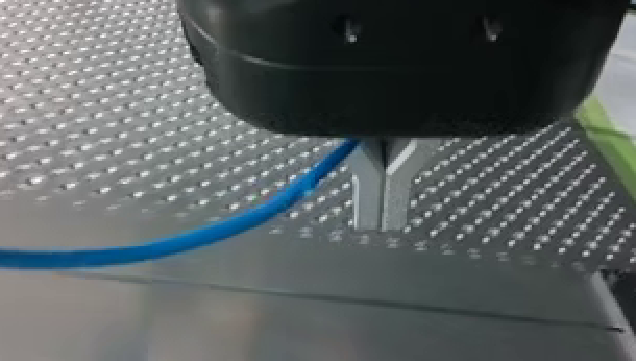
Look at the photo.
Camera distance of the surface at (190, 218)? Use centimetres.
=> ~39.5cm
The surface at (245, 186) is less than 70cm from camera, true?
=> Yes
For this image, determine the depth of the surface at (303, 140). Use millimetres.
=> ~495mm
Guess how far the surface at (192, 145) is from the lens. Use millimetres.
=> ~456mm
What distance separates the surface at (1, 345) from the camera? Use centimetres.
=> ~29.8cm
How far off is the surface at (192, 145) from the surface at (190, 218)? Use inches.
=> ~3.1in
